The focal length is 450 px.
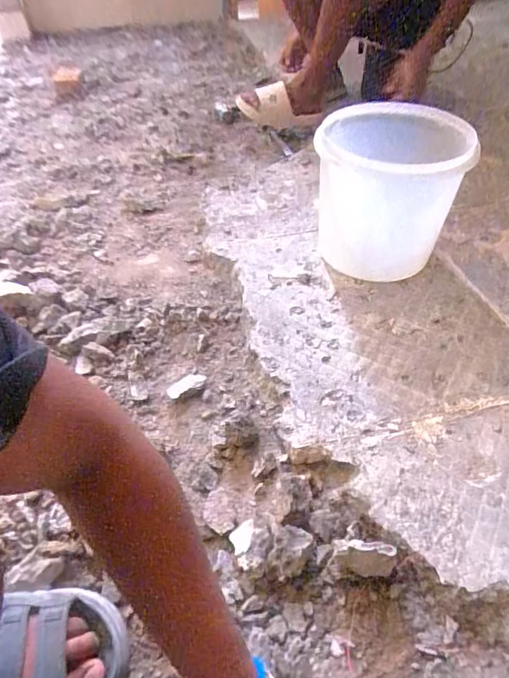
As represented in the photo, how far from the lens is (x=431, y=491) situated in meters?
0.560

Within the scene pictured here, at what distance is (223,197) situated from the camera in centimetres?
109.5

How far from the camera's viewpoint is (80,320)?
798 millimetres

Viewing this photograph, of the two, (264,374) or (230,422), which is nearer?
(230,422)

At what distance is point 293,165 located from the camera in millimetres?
1195

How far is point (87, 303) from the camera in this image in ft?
2.775

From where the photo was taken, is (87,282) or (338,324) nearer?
(338,324)

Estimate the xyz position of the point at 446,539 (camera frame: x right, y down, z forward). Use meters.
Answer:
(0.223, 0.233, 0.519)

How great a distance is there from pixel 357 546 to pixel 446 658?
0.445ft

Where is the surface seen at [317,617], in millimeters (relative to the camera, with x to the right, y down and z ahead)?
(70, 310, 498)

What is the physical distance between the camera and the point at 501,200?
3.431 ft

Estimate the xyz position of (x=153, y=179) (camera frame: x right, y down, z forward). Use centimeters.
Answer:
(-27.3, -43.0, 121.0)

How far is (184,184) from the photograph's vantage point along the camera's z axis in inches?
47.33

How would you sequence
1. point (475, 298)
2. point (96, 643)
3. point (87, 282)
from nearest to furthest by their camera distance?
point (96, 643) → point (475, 298) → point (87, 282)

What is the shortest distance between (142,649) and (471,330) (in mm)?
656

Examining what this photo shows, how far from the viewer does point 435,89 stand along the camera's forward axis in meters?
1.531

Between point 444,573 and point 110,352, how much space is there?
57.9 cm

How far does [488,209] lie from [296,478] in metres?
0.807

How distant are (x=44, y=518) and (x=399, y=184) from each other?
695 millimetres

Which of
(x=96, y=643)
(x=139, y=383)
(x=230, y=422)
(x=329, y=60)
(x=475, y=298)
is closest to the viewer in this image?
(x=96, y=643)

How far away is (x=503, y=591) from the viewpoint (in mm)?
481

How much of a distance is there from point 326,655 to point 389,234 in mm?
631

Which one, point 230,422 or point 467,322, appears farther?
point 467,322
